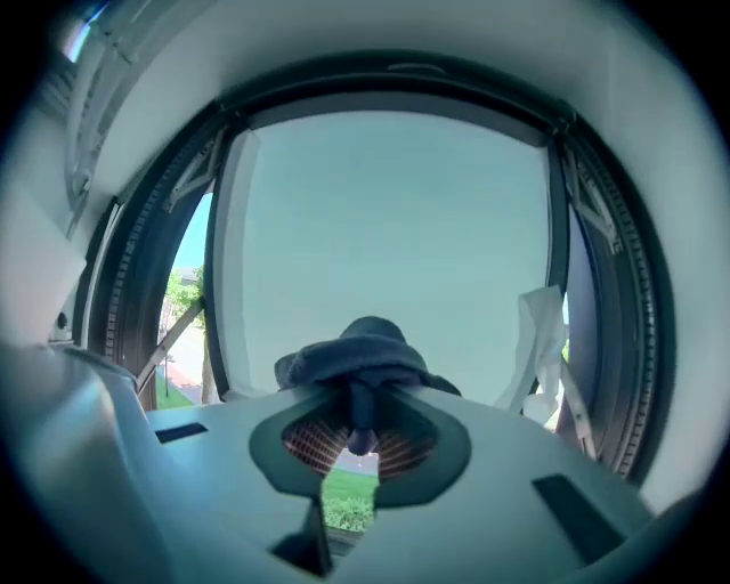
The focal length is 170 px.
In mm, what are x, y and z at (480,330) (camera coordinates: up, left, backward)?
(-71, -220, -305)

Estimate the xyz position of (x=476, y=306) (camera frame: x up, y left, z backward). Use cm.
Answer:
(-2.3, -20.5, -30.2)

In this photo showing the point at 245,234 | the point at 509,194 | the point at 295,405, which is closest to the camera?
the point at 295,405

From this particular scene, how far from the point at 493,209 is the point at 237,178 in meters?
0.586

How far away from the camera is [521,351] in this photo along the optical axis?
0.930ft

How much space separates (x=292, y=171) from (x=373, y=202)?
199mm

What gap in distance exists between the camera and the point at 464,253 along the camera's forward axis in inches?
11.67

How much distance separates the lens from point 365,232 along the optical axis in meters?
0.314

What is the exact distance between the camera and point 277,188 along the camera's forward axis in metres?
0.322

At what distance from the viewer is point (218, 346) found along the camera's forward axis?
36.6 centimetres

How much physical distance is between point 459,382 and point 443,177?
16.41 inches

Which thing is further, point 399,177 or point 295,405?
point 399,177

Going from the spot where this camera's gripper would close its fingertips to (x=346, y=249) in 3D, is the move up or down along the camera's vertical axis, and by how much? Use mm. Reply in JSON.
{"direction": "up", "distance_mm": 139}

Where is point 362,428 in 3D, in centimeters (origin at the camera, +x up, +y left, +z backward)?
(-8.5, 0.4, -9.4)

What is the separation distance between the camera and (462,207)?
0.943 feet

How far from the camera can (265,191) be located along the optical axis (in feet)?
1.067

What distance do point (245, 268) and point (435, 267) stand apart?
0.407 meters

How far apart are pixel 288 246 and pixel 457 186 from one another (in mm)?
361

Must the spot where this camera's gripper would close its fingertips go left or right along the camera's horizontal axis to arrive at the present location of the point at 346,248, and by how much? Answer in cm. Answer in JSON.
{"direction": "left", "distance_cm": 3.6}

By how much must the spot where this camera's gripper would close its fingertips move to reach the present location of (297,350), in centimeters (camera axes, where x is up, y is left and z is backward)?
(-7.0, 15.0, -24.8)

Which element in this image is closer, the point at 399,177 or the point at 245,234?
the point at 399,177

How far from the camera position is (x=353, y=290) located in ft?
1.074

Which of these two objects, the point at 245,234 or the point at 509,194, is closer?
the point at 509,194

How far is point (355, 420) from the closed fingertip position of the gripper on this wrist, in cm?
2.8

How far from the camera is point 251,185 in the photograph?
1.069ft

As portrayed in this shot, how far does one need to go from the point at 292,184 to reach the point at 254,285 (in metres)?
0.238

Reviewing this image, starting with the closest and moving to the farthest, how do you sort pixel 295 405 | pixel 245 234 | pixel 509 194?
pixel 295 405, pixel 509 194, pixel 245 234
